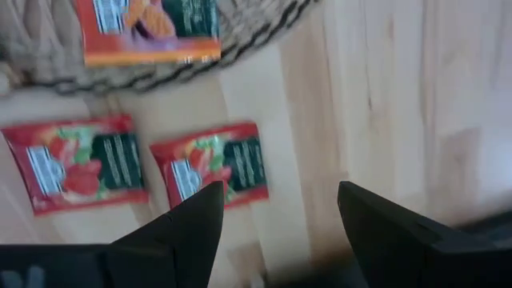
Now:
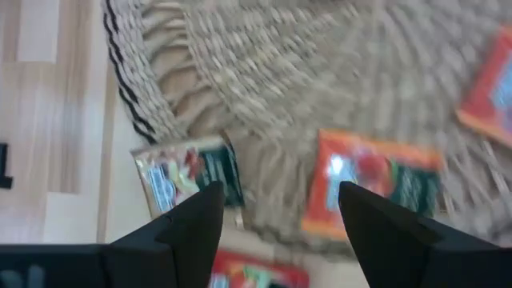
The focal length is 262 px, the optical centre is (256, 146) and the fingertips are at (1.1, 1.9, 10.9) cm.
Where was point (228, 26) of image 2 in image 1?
out of view
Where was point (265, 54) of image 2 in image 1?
out of view
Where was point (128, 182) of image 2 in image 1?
out of view
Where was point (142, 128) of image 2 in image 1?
out of view
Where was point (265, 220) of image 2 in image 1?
[51, 72]
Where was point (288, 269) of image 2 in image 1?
[107, 117]
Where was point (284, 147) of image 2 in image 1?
out of view
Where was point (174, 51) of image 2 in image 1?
out of view
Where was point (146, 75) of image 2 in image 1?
out of view
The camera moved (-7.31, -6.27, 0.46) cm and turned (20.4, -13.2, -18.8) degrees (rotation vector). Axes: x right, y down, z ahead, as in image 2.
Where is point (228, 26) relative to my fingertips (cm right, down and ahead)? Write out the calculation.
Same point in image 1: out of view, so can't triangulate
Depth by eye ≈ 17.7 cm
Right of the camera = (x − centre x) × depth ÷ focal length = (228 − 256) × 17.7 ÷ 262 = -1.9 cm
Down from the camera = (y − centre y) × depth ÷ focal length = (26 − 146) × 17.7 ÷ 262 = -8.1 cm
From the fingertips = (right, down, depth) − fingertips = (-1.9, -8.1, 17.7) − (1.1, 1.9, 10.9) = (-3.0, -10.0, 6.8) cm
Between the fingers? no
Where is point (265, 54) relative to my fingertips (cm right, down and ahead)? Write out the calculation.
Same point in image 1: out of view, so can't triangulate
Depth by eye ≈ 17.4 cm
Right of the camera = (x − centre x) × depth ÷ focal length = (265 − 256) × 17.4 ÷ 262 = 0.6 cm
Down from the camera = (y − centre y) × depth ÷ focal length = (54 − 146) × 17.4 ÷ 262 = -6.1 cm
From the fingertips = (right, down, depth) − fingertips = (0.6, -6.1, 17.4) − (1.1, 1.9, 10.9) = (-0.5, -8.0, 6.5) cm
Between the fingers? no
